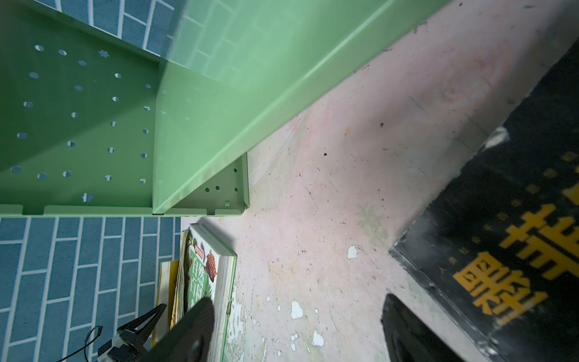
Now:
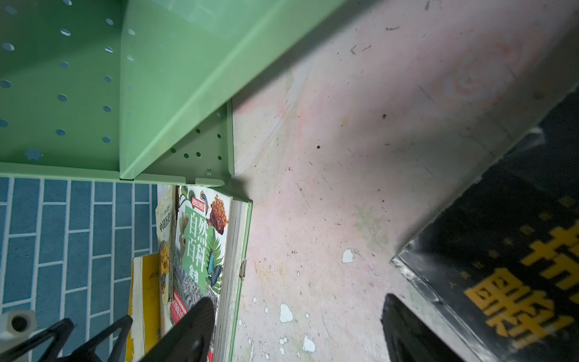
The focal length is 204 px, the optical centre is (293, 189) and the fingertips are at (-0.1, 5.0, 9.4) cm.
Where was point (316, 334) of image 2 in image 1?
[324, 328]
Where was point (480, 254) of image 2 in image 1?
[464, 240]
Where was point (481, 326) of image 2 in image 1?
[469, 307]
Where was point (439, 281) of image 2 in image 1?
[431, 267]
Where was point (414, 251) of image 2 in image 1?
[408, 241]
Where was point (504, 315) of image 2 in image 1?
[488, 295]
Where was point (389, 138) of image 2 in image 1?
[386, 144]
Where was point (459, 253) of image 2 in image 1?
[447, 241]
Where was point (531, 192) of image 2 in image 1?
[503, 182]
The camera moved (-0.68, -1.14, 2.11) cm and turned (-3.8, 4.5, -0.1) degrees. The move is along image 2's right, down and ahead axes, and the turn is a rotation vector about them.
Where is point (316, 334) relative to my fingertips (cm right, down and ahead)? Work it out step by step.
Same point in image 1: (324, 328)
Lens distortion: small
Corrected for the turn = (324, 328) rotated by (3.8, -4.5, 0.1) degrees = (307, 308)
Parallax in y = 308 - 334 = -26 px
Pixels from centre = 308 - 189 = 119 px
Depth = (focal length * move down - pixels from centre * move ahead) / parallax = (204 * (-1.14) - 119 * 2.11) / (-26) = (-232.56 - 251.09) / (-26) = -483.65 / (-26) = 18.6 cm
Right of the camera: about 2.0 cm
Down from the camera: about 12.3 cm
Offset = (right, down, depth) - fingertips = (2.0, 12.3, 18.6) - (-0.1, 5.0, 9.4) = (2.1, 7.3, 9.2) cm
Between the fingers? no
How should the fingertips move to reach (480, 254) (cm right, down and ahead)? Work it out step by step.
Same point in image 1: (464, 240)
Lens distortion: small
Corrected for the turn = (464, 240) rotated by (3.8, -4.5, 0.1) degrees = (436, 224)
Parallax in x = 436 - 480 = -44 px
Pixels from centre = 436 - 293 = 143 px
Depth = (focal length * move right - pixels from centre * move ahead) / parallax = (204 * (-0.68) - 143 * 2.11) / (-44) = (-138.72 - 301.73) / (-44) = -440.45 / (-44) = 10.0 cm
Right of the camera: about 9.1 cm
Down from the camera: about 2.9 cm
Offset = (right, down, depth) - fingertips = (9.1, 2.9, 10.0) - (-0.1, 5.0, 9.4) = (9.2, -2.1, 0.6) cm
Between the fingers? no
